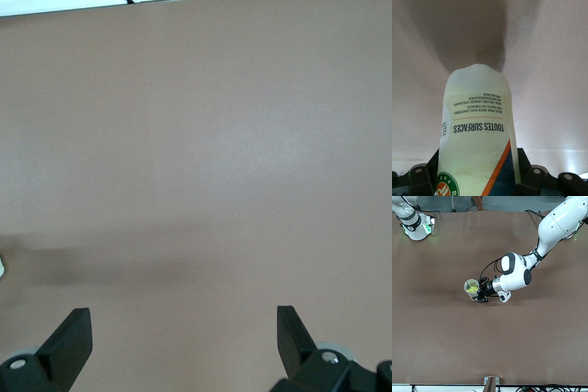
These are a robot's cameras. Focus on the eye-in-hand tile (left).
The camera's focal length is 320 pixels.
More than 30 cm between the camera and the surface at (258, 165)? yes
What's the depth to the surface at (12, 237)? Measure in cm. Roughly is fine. 66 cm
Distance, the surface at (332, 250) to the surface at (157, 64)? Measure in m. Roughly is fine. 0.51 m
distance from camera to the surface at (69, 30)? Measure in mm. 632 mm
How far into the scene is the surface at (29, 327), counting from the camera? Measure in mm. 665 mm
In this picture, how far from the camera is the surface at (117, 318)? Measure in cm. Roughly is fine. 65 cm
